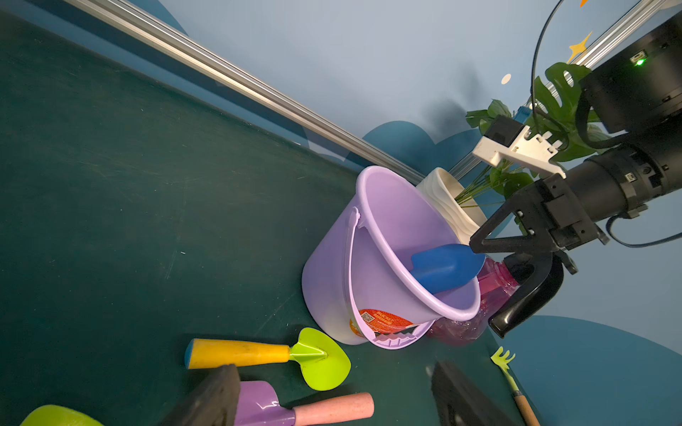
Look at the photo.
Quick one: lateral offset from the jaws to the purple trowel located at (259, 410)? [centimeters]
=> left: 7.7
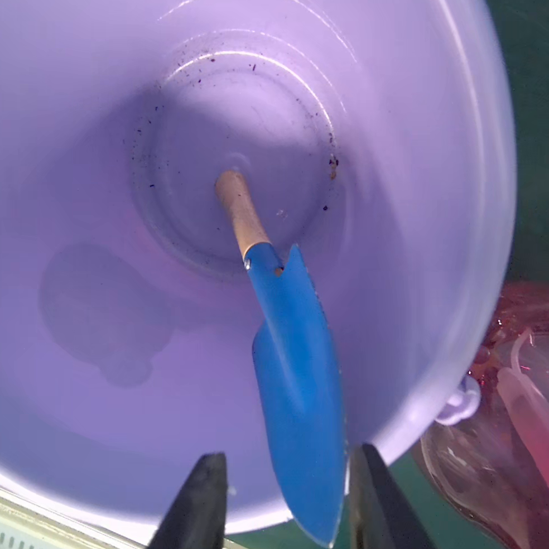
Quick one: lateral offset from the jaws to the pale wooden trowel handle located at (234, 194)? [centimeters]
=> left: 2.5
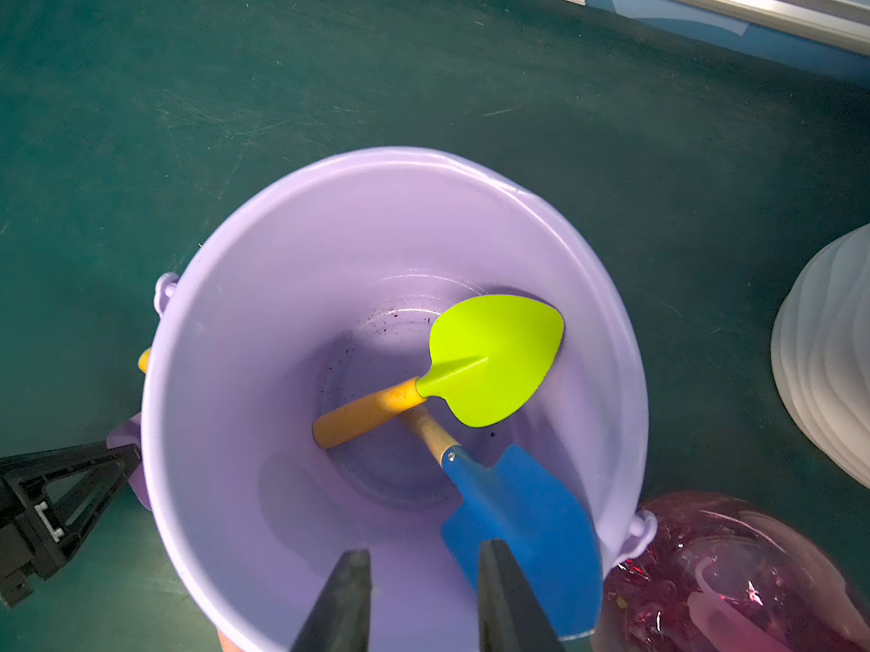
Quick one: lateral offset from the jaws to the lime-green trowel located at (495, 338)? [centimeters]
=> right: 5.1
